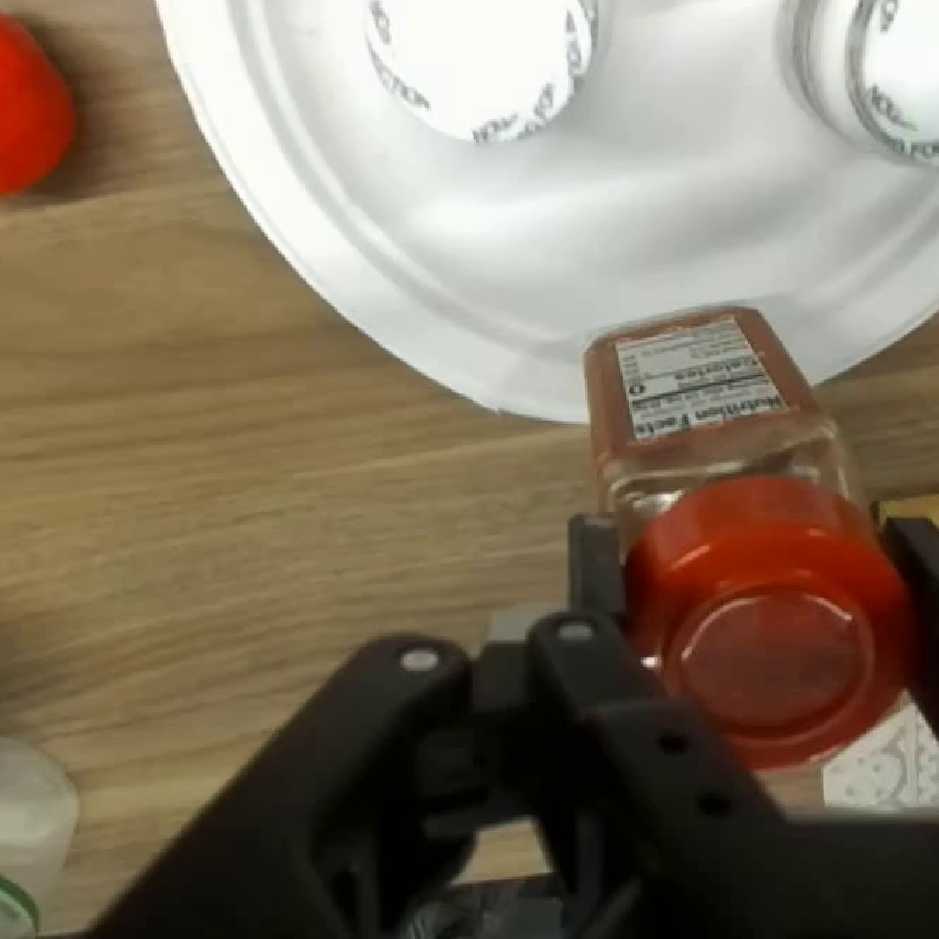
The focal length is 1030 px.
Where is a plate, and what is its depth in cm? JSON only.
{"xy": [684, 200], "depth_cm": 26.8}
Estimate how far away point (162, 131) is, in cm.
26.4
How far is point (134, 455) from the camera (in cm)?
30.3
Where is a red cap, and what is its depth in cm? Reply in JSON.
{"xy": [771, 607], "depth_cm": 14.4}
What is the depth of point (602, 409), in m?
0.197
